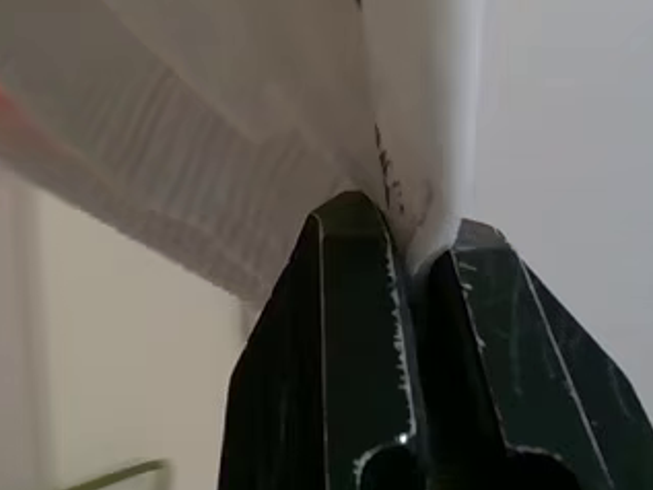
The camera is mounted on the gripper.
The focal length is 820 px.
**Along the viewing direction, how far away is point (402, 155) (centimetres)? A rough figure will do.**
8 centimetres

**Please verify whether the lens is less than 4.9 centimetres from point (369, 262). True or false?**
false

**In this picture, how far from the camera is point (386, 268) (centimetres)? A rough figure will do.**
7 centimetres

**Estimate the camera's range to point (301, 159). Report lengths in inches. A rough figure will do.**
4 inches

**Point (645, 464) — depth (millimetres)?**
61 millimetres

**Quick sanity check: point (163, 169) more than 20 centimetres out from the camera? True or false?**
false

